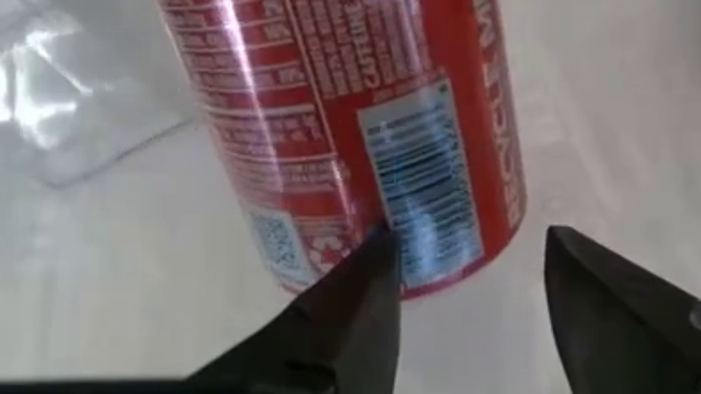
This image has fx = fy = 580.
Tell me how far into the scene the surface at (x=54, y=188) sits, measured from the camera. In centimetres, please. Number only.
27.9
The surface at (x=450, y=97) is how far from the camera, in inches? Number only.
4.4
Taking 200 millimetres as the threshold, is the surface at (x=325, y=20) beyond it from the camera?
nope
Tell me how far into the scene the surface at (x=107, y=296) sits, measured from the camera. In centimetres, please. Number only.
24.3
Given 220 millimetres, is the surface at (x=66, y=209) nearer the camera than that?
nope
